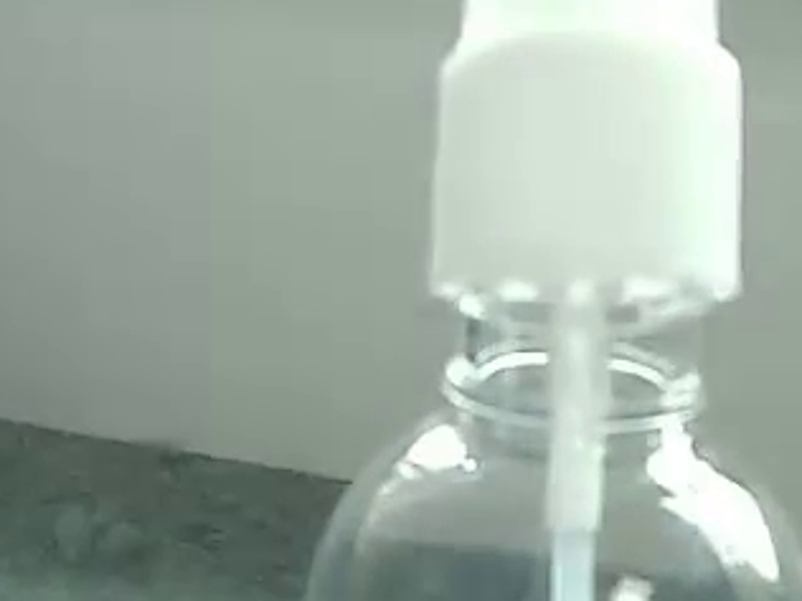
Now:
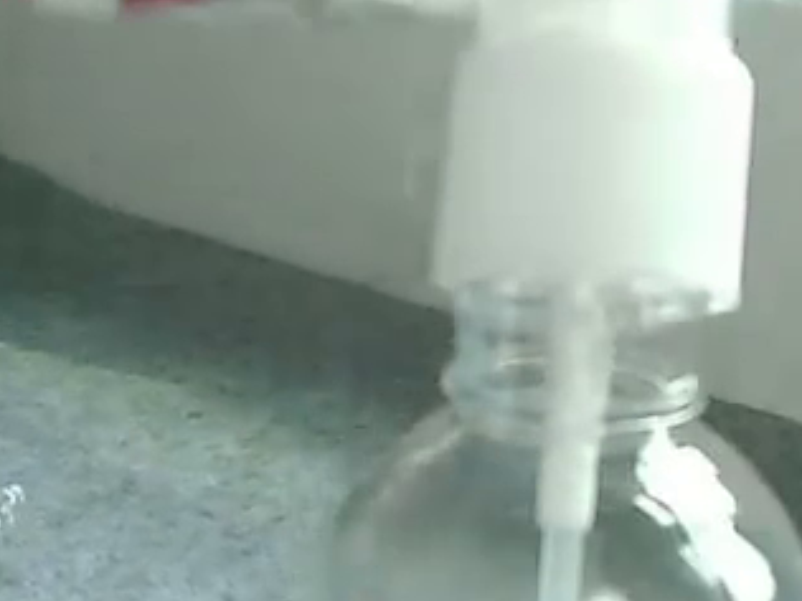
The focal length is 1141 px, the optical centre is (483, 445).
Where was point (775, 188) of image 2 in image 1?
[325, 278]
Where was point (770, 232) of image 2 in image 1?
[328, 318]
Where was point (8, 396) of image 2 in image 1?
out of view
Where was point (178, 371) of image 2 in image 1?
out of view
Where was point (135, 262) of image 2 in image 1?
out of view
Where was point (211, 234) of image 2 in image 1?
out of view
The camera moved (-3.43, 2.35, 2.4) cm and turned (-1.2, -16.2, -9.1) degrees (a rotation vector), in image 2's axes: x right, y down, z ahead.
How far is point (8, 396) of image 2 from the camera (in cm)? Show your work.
Same point in image 1: out of view, so can't triangulate
Depth ≈ 47.8 cm
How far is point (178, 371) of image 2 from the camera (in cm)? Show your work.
Same point in image 1: out of view, so can't triangulate
Depth ≈ 50.6 cm
